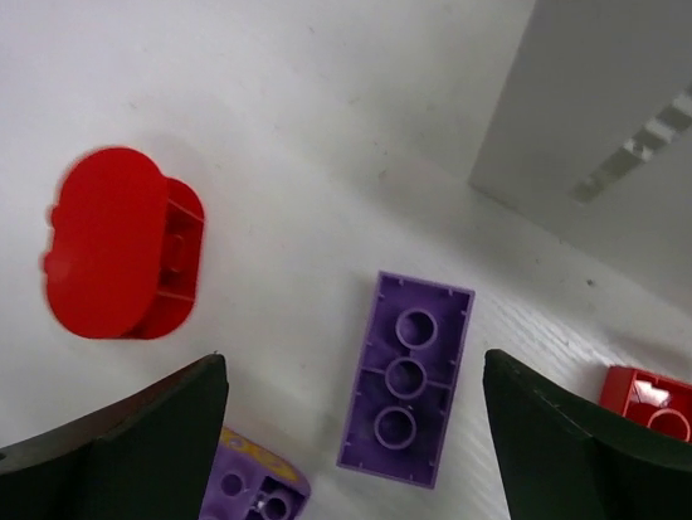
**In the camera image, does the small red lego at pixel 681,411 fail to be on the gripper's left?**
yes

**In a frame centered on the purple lego at pixel 404,383 with image x pointing right, is the x coordinate of the small red lego at pixel 681,411 negative or positive?**
positive

